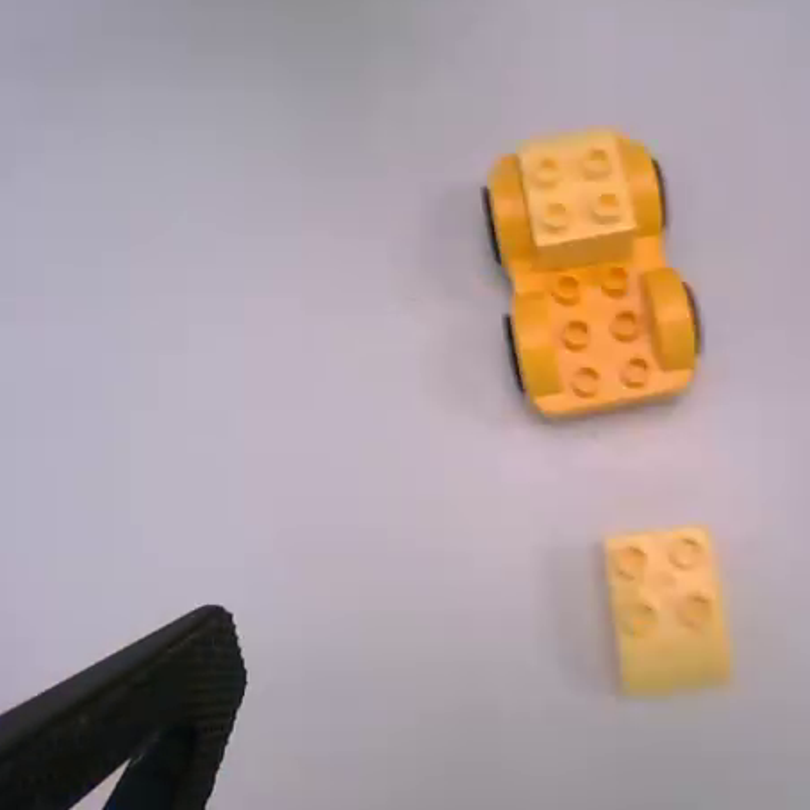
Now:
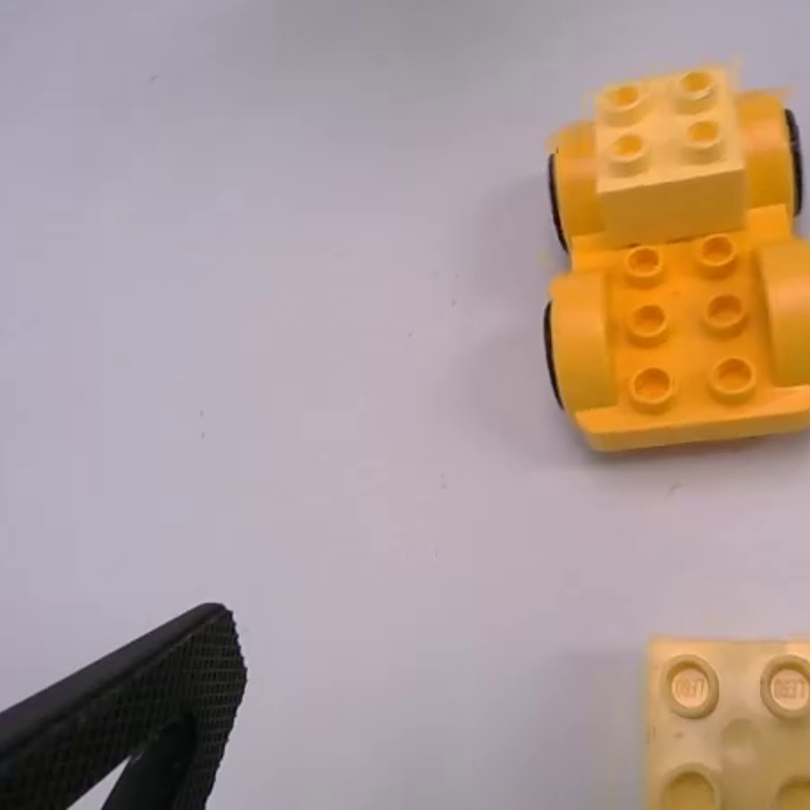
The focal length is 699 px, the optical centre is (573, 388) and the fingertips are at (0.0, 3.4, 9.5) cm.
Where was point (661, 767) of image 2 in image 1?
[619, 607]
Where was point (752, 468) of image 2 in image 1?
[646, 420]
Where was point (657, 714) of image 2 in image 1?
[613, 579]
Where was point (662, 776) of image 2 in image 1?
[622, 611]
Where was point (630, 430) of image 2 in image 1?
[573, 408]
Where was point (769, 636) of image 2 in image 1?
[672, 526]
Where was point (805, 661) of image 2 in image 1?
[693, 538]
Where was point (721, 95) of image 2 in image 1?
[615, 166]
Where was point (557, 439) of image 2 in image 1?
[512, 408]
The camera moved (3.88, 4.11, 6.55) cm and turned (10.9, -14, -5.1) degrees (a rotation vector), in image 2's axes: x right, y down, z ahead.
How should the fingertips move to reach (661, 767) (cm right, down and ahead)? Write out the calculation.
In image 1: (619, 607)
Lens distortion: small
Corrected for the turn = (619, 607) rotated by (-10.9, 14, 5.1) degrees = (780, 791)
Parallax in x = 780 - 661 = 119 px
Pixels from centre = 780 - 573 = 207 px
Depth = (focal length * move right - pixels from centre * move ahead) / parallax = (699 * 3.88 - 207 * 6.55) / 119 = (2712.12 - 1355.85) / 119 = 1356.27 / 119 = 11.4 cm
Right of the camera = (x - centre x) * depth / focal length = (661 - 573) * 11.4 / 699 = 1.4 cm
Down from the camera = (y - centre y) * depth / focal length = (767 - 388) * 11.4 / 699 = 6.2 cm
From the fingertips = (right, down, depth) - fingertips = (1.4, 6.2, 11.4) - (0.0, 3.4, 9.5) = (1.4, 2.8, 1.9) cm
Between the fingers? no
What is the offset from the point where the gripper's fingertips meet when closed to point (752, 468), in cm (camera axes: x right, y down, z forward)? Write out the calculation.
In image 1: (646, 420)
Lens distortion: small
Corrected for the turn = (646, 420) rotated by (-10.9, 14, 5.1) degrees = (822, 578)
Parallax in y = 578 - 468 = 110 px
Pixels from centre = 578 - 388 = 190 px
Depth = (focal length * move down - pixels from centre * move ahead) / parallax = (699 * 4.11 - 190 * 6.55) / 110 = (2872.89 - 1244.5) / 110 = 1628.39 / 110 = 14.8 cm
Right of the camera = (x - centre x) * depth / focal length = (752 - 573) * 14.8 / 699 = 3.8 cm
Down from the camera = (y - centre y) * depth / focal length = (468 - 388) * 14.8 / 699 = 1.7 cm
From the fingertips = (right, down, depth) - fingertips = (3.8, 1.7, 14.8) - (0.0, 3.4, 9.5) = (3.8, -1.7, 5.3) cm
Between the fingers? no
